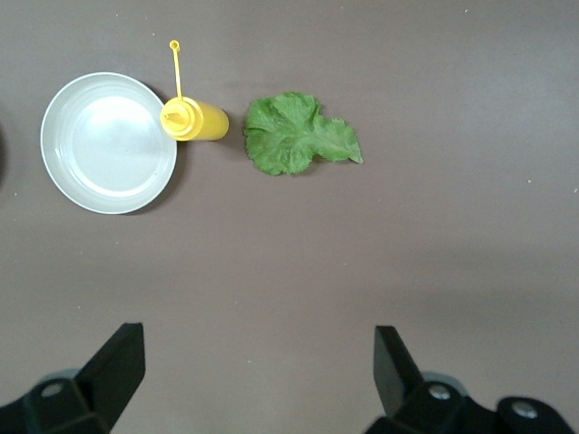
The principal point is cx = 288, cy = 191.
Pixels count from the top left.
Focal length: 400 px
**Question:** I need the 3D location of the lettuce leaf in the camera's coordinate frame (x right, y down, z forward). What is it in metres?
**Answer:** (-0.002, -0.084, 0.550)

